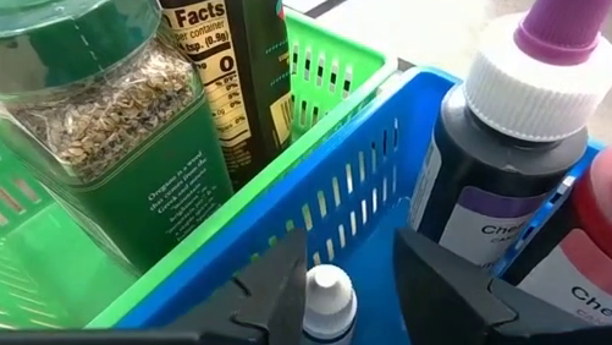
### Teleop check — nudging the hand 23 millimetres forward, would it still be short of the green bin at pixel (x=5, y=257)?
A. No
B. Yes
B.

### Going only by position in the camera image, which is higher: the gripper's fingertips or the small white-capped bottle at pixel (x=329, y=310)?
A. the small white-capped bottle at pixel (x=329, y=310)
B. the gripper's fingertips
B.

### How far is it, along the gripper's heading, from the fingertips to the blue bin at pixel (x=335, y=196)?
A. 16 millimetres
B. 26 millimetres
B.

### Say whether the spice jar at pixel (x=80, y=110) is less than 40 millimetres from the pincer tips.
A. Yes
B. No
B.

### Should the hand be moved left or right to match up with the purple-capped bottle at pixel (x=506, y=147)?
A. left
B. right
B.

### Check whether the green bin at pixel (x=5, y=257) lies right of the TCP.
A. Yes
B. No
B.

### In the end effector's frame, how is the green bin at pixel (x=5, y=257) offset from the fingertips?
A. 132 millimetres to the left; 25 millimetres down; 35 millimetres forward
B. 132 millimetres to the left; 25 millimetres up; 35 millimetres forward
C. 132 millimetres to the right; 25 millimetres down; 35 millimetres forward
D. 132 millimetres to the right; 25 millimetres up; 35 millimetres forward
A.

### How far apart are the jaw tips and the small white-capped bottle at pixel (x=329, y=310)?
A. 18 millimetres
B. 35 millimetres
A.

